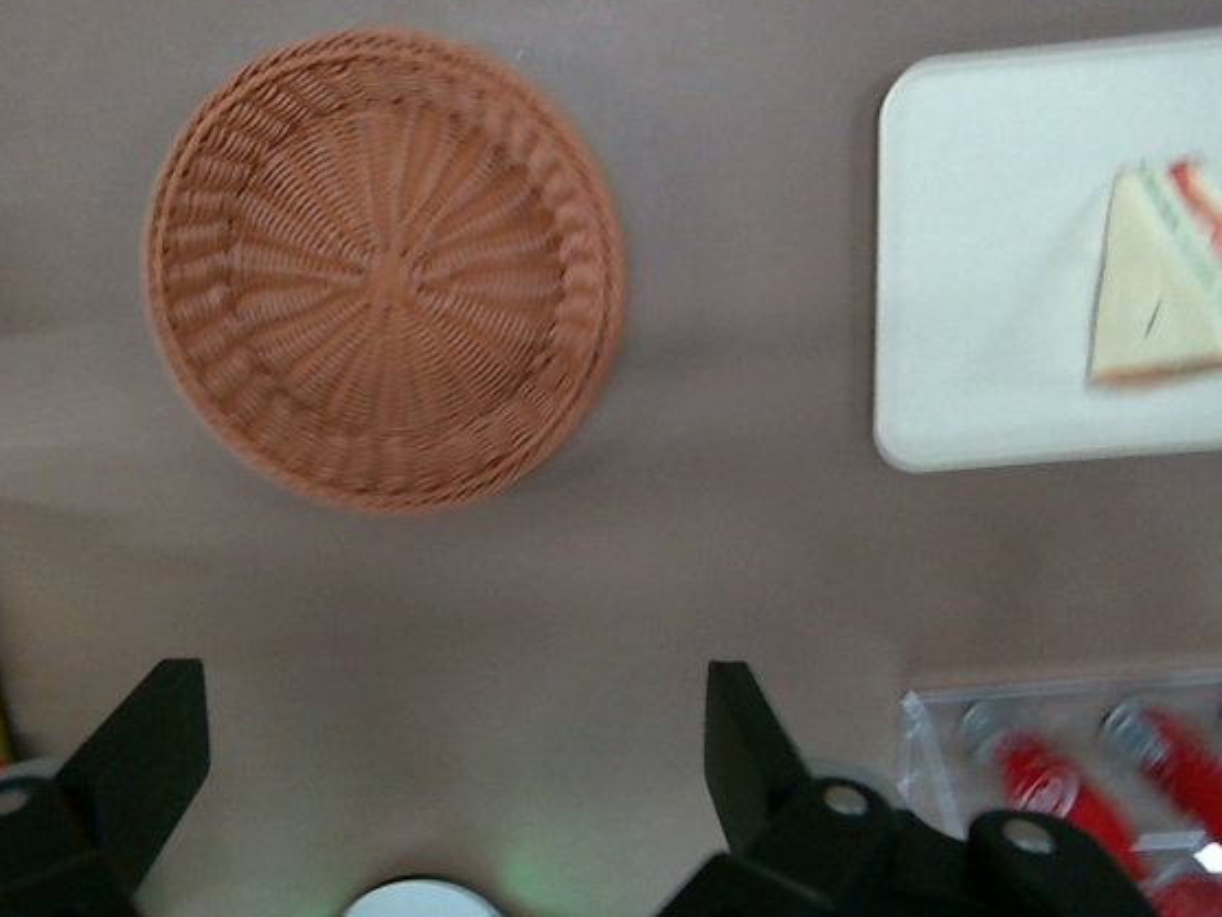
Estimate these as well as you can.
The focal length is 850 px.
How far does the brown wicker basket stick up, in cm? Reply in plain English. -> I'd say 6.0cm.
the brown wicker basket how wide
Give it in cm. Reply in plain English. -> About 28.7cm, judging by the image.
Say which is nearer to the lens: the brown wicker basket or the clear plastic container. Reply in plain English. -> The brown wicker basket is in front.
